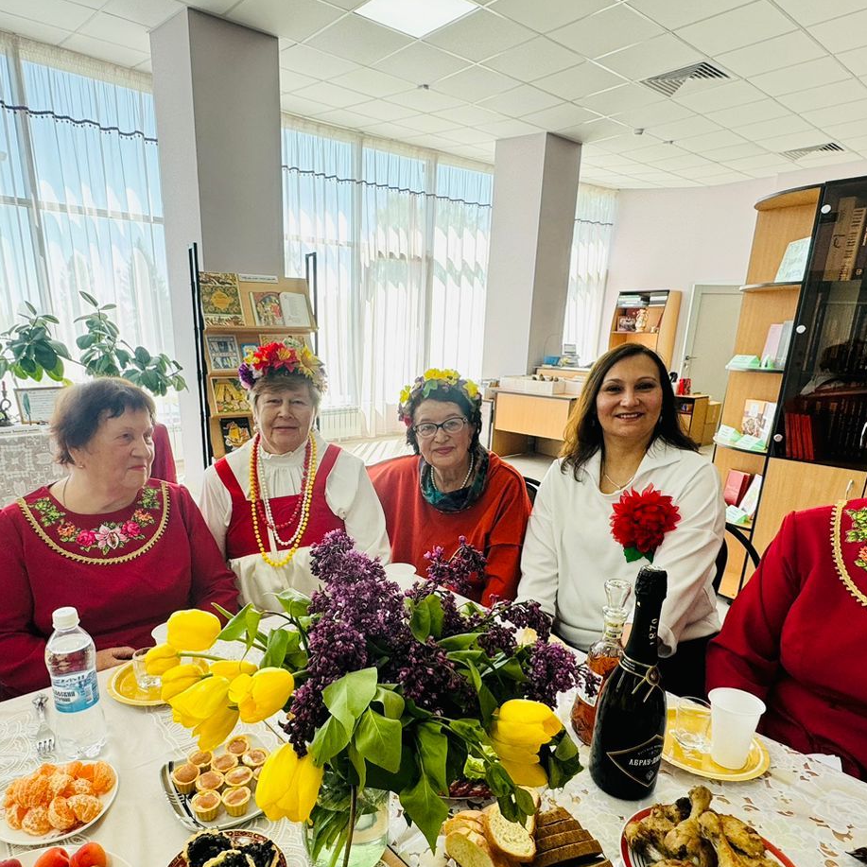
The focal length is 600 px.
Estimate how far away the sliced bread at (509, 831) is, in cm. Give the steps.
Endpoints: (481, 814), (536, 852)
Physical size ≈ 8.0 cm
Size in the image = √((536 - 481)² + (852 - 814)²) = 67 px
Distance from the camera = focal length × physical size / size in the image = 600 × 8.0 / 67 = 71.6 cm
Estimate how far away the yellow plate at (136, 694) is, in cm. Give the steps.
Endpoints: (104, 686), (159, 686)
Physical size ≈ 10.8 cm
Size in the image = 159 - 104 = 55 px
Distance from the camera = focal length × physical size / size in the image = 600 × 10.8 / 55 = 117.8 cm
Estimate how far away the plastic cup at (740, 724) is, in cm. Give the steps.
Endpoints: (736, 688), (736, 771)
Physical size ≈ 13.1 cm
Size in the image = 771 - 688 = 83 px
Distance from the camera = focal length × physical size / size in the image = 600 × 13.1 / 83 = 94.7 cm
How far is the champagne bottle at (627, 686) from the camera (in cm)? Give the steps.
Endpoints: (652, 567), (621, 800)
Physical size ≈ 34.7 cm
Size in the image = √((652 - 621)² + (800 - 567)²) = 235 px
Distance from the camera = focal length × physical size / size in the image = 600 × 34.7 / 235 = 88.6 cm
